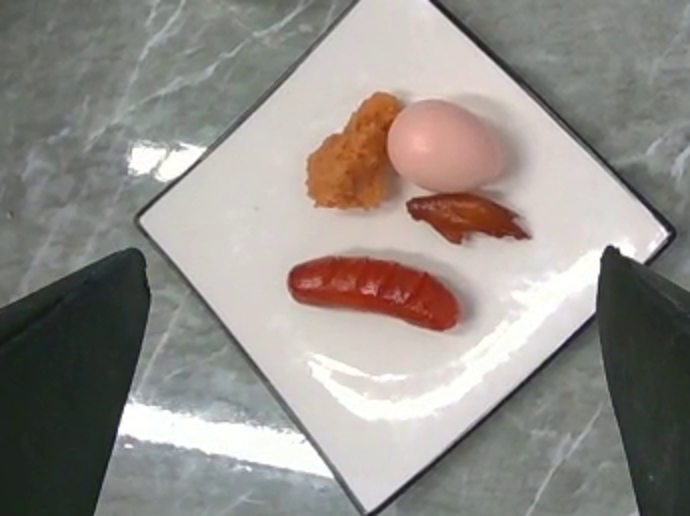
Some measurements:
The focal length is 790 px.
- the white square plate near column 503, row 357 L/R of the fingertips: right
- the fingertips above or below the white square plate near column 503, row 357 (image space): above
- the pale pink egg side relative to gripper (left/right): right
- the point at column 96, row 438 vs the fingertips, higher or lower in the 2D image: lower
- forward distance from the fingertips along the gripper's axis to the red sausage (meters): 0.13
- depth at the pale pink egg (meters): 0.39
